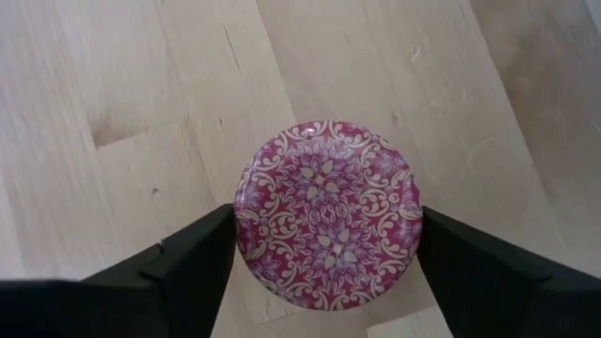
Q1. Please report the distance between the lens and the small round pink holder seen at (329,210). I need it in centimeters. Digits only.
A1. 10

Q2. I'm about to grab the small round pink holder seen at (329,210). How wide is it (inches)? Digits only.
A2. 2

